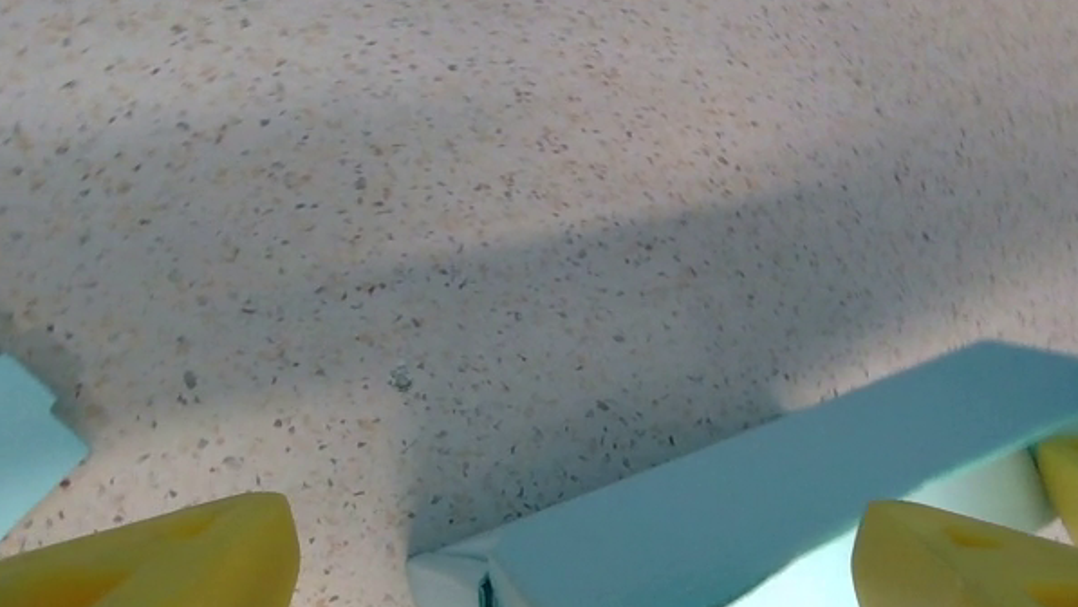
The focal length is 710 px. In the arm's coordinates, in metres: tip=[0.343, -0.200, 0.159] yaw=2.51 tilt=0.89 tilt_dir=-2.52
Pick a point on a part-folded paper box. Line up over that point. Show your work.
Part-folded paper box: pixel (687, 584)
Where the gripper would land: (412, 534)
Error right in the image ≈ 0.031 m
Error up in the image ≈ -0.008 m
Image right, in the arm's axes = (cos(yaw), sin(yaw)) = (cos(2.51), sin(2.51)) = (-0.807, 0.590)
Image up, in the arm's axes = (-sin(yaw), cos(yaw)) = (-0.590, -0.807)
Move = error right * image right + error up * image up = 0.031 * (-0.807, 0.590) + (-0.008) * (-0.590, -0.807) = (-0.020, 0.025) m
Target = tip + move = (0.343, -0.200) + (-0.020, 0.025) = (0.323, -0.175) m
Length of the move = sqrt((-0.020)^2 + 0.025^2) = 0.032 m
Already lined up (within 0.02 m)? 0.032 >= 0.02, so no
